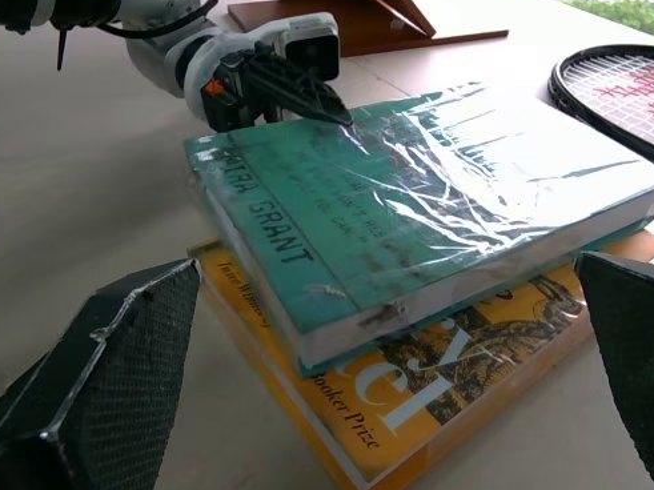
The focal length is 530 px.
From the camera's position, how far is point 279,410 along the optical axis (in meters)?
0.24

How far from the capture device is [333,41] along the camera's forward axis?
37.4cm

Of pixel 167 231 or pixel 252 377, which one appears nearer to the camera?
pixel 252 377

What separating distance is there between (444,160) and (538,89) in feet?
0.90

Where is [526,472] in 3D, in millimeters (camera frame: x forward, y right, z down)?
(215, 81, 92)

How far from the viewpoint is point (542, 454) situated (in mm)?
221

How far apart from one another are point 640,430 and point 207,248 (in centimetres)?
25.0

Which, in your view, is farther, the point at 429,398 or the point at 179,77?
the point at 179,77

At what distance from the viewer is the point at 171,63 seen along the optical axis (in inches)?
14.22

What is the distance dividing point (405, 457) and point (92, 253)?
0.21 m

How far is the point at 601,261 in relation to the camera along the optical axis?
93 mm

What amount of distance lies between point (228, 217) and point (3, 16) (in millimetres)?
176

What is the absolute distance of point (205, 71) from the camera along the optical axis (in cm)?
33.8

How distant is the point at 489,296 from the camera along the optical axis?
0.856 ft

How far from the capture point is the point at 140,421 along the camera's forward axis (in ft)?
0.25

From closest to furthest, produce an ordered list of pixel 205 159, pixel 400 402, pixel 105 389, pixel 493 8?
pixel 105 389
pixel 400 402
pixel 205 159
pixel 493 8

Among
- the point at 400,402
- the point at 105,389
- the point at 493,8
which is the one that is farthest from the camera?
the point at 493,8

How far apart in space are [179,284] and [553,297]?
224 millimetres

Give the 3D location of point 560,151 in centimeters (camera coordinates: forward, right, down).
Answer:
(31.7, 14.4, -5.8)

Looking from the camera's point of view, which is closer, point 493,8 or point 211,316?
point 211,316

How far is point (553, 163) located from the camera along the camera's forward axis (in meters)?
0.30

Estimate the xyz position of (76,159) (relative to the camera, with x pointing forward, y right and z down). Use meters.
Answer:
(0.381, -0.182, -0.063)

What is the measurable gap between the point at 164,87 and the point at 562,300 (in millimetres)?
307
